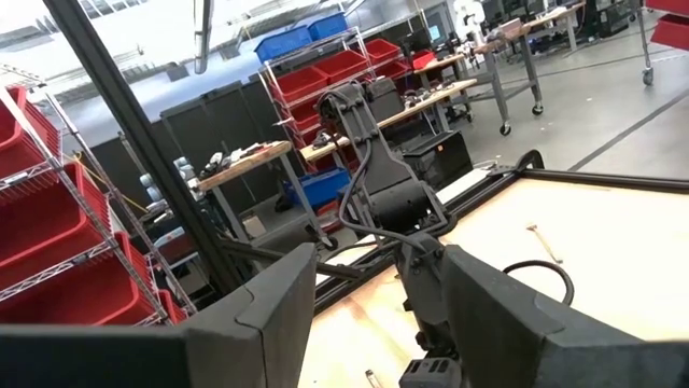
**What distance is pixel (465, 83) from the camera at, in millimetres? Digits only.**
3242

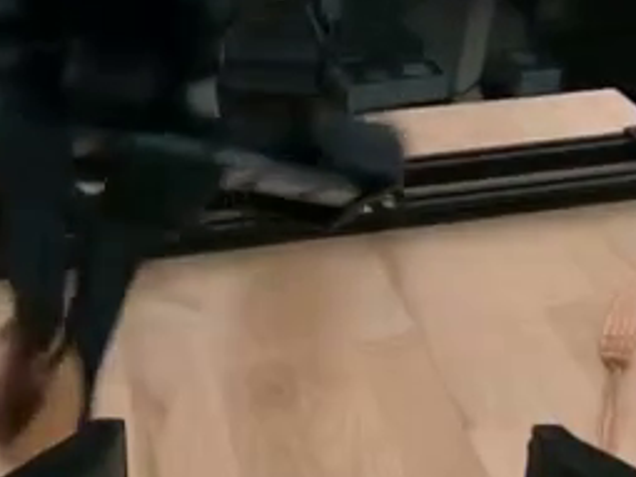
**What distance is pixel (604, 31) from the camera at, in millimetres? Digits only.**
2497

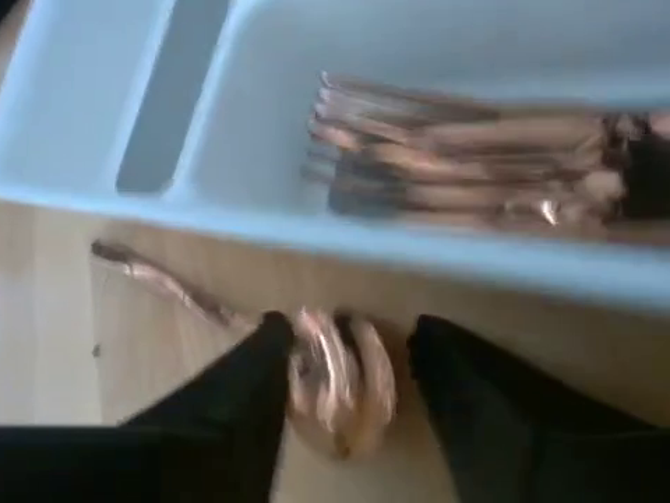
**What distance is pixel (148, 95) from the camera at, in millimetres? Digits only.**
191

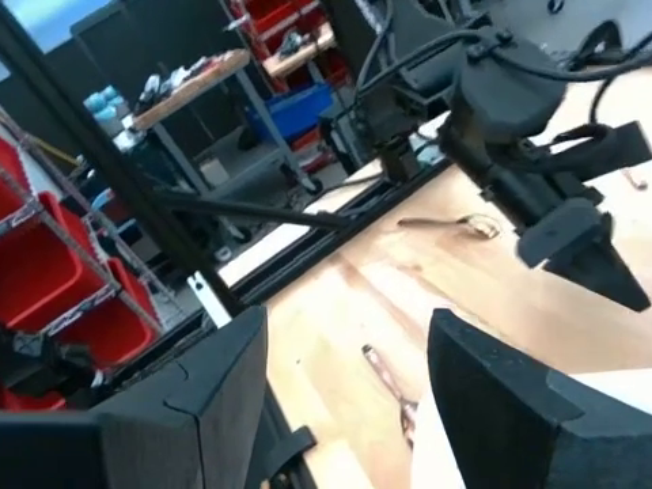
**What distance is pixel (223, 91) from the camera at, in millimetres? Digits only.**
3331

